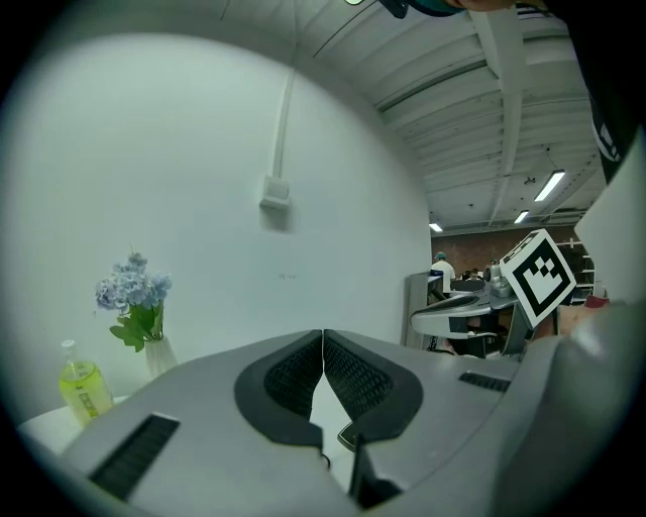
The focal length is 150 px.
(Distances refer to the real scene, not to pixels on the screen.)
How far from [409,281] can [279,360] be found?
1.310m

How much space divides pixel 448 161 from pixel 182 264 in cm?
292.9

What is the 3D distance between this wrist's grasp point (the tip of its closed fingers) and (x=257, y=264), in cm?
39.3

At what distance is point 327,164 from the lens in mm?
640

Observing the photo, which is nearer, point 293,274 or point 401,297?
point 293,274

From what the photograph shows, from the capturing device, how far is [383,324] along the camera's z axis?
880 mm

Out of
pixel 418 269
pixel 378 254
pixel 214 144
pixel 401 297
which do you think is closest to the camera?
pixel 214 144

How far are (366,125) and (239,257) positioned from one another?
4.059 ft

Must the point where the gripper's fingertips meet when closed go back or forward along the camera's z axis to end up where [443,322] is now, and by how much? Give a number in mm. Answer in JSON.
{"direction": "forward", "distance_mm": 25}

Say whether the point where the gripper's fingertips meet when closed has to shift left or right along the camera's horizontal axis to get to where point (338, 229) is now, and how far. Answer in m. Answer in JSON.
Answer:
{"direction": "right", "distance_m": 0.066}

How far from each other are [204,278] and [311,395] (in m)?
0.406

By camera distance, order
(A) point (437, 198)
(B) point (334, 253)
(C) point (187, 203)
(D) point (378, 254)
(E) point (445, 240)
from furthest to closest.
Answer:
1. (E) point (445, 240)
2. (A) point (437, 198)
3. (D) point (378, 254)
4. (B) point (334, 253)
5. (C) point (187, 203)

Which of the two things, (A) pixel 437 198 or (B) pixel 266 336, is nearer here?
(B) pixel 266 336

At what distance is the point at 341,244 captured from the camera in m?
0.670

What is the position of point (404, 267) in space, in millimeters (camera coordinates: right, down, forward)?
(636, 84, 1092)

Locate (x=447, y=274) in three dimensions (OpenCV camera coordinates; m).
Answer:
(2.417, 0.346, 2.438)

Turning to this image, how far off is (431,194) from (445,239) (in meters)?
3.238

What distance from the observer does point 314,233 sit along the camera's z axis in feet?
1.907

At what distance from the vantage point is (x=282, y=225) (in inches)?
19.67

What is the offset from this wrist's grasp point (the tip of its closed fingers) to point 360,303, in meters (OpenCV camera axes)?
(0.190, 0.187, 0.631)

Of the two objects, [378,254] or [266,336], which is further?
[378,254]

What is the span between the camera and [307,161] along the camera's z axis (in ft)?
1.874

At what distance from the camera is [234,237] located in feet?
1.323

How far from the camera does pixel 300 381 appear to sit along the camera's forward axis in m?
0.077

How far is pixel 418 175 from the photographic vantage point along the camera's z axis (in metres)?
1.601

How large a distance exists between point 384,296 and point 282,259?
690 millimetres

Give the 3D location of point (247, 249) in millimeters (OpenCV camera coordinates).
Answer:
(-220, -19, 427)
